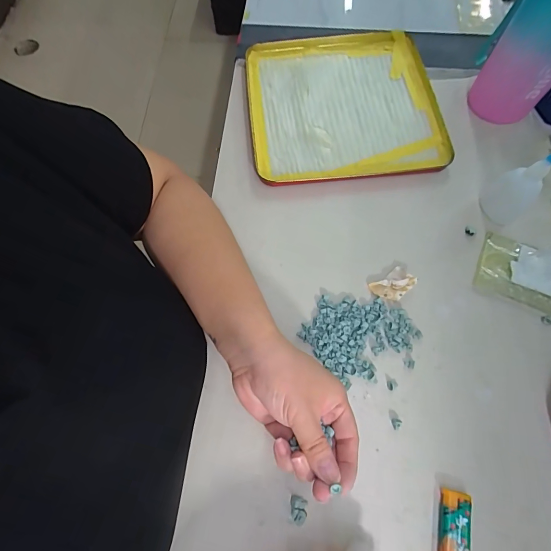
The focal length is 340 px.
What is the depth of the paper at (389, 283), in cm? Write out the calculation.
Endpoints: (376, 296), (412, 275)
Physical size ≈ 4.4 cm
Apparent size = √((412 − 376)² + (296 − 275)²) = 42 px
Distance = focal length × physical size / apparent size = 340 × 4.4 / 42 = 35.6 cm
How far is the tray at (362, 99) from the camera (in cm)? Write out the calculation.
Endpoints: (248, 108), (439, 108)
Physical size ≈ 25.5 cm
Apparent size = 439 − 248 = 191 px
Distance = focal length × physical size / apparent size = 340 × 25.5 / 191 = 45.4 cm
